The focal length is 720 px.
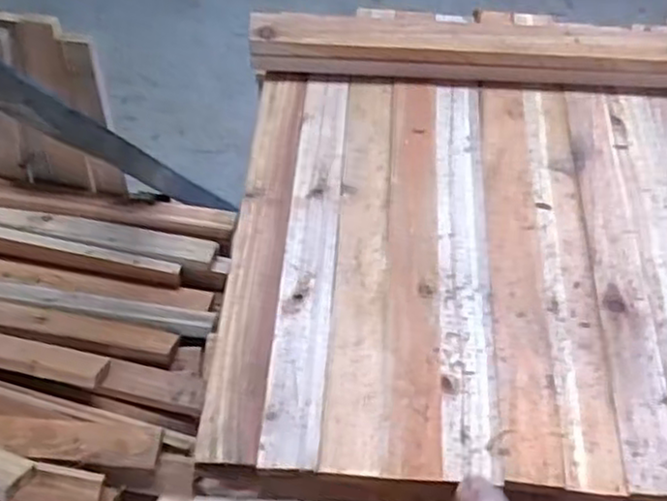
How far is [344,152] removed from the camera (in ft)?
2.13

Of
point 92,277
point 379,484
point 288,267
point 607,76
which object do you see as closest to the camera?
point 379,484

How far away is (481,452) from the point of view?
49.7 centimetres

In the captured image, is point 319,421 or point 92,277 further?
point 92,277

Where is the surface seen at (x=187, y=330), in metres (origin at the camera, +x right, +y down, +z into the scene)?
(-0.185, 0.102, 0.908)

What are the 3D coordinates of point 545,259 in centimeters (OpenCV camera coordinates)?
(17.5, 0.7, 59.7)

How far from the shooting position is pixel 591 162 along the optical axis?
2.160 ft

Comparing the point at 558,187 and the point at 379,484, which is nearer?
the point at 379,484

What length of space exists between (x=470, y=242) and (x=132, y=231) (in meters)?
0.54

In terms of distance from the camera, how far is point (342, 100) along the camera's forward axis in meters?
0.68

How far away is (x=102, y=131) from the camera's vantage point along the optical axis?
804 millimetres

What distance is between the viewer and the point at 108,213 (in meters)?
0.98

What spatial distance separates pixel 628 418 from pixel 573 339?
0.223ft

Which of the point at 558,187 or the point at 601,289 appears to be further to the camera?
the point at 558,187

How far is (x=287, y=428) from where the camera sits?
1.639 feet

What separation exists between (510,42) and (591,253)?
0.23m

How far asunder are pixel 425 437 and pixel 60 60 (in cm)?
64.0

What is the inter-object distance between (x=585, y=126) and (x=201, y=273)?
1.719 feet

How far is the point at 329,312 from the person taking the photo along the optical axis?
1.824ft

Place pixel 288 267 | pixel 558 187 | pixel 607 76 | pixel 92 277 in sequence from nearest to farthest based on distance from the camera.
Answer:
pixel 288 267, pixel 558 187, pixel 607 76, pixel 92 277

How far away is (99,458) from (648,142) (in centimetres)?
64.2

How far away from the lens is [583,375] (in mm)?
537

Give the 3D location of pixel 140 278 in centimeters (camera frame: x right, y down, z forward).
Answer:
(-25.8, 3.8, 95.9)
